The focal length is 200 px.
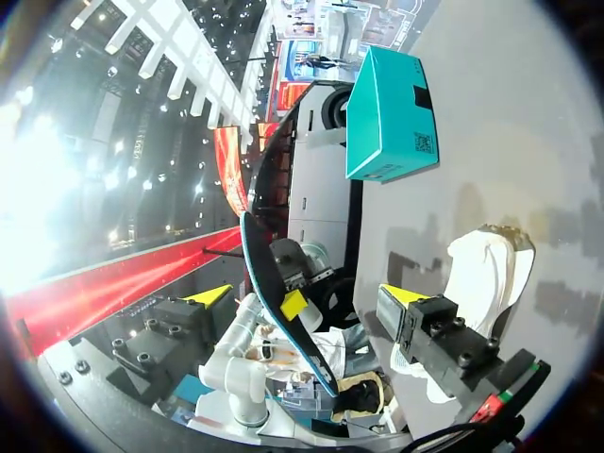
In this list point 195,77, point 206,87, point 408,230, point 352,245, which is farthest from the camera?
point 206,87

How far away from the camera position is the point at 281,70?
5.54m

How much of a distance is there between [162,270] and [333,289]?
4.64 meters

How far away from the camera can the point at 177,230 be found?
16.236ft

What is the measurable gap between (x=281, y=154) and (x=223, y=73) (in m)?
5.51

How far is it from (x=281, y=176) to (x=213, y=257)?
14.088ft

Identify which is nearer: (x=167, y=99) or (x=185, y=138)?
(x=167, y=99)

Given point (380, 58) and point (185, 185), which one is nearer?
point (380, 58)

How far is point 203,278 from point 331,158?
5.52 meters

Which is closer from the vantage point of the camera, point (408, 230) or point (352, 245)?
point (408, 230)

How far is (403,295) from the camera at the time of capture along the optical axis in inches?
3.35

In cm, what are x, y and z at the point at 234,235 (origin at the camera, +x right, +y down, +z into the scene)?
(-229.3, 57.3, 610.1)

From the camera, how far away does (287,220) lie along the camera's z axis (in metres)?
2.83

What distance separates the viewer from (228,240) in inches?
237.69

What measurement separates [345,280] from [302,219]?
1057 mm

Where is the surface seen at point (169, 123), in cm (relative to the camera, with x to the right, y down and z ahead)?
(-377.4, -260.1, 412.0)

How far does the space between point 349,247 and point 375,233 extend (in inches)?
81.34

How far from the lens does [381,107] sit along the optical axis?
1.109 feet

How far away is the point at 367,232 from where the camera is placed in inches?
34.33

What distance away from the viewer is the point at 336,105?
102.06 inches

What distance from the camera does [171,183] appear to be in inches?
182.17

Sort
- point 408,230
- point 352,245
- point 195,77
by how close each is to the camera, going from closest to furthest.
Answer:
point 408,230
point 352,245
point 195,77

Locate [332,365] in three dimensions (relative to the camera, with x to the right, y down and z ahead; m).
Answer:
(0.178, 1.002, 1.074)
